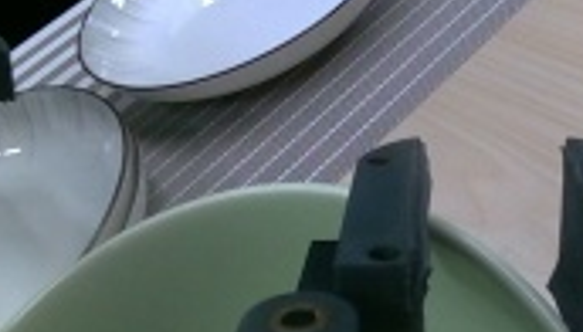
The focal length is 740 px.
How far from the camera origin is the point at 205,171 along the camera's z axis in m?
0.344

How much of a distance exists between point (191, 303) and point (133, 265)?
0.053ft

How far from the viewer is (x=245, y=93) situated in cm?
37.2

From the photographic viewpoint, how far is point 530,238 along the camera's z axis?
24.0cm

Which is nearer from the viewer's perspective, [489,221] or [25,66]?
[489,221]

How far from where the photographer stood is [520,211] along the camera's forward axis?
0.820 ft

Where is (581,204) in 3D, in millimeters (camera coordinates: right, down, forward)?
(35, 5, 86)

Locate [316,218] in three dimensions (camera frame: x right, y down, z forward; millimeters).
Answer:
(6, 11, 162)

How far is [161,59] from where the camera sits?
426 mm

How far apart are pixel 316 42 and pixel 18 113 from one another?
149 mm

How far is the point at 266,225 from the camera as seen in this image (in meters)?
0.170

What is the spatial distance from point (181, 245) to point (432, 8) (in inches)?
8.61

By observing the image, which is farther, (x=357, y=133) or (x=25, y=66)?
(x=25, y=66)

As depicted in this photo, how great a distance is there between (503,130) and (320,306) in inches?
8.78

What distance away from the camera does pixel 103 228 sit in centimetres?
27.9

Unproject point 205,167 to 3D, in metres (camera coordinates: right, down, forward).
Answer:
(-0.037, 0.001, 0.345)

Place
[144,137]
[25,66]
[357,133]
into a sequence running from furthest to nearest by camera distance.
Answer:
1. [25,66]
2. [144,137]
3. [357,133]

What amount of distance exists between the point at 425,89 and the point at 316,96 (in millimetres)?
54

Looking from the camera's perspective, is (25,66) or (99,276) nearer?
(99,276)

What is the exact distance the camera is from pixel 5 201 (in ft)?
1.226

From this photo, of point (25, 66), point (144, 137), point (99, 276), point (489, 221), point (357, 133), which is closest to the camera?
point (99, 276)

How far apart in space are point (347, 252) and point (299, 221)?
8.8 cm

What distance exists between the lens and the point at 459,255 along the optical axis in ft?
0.394
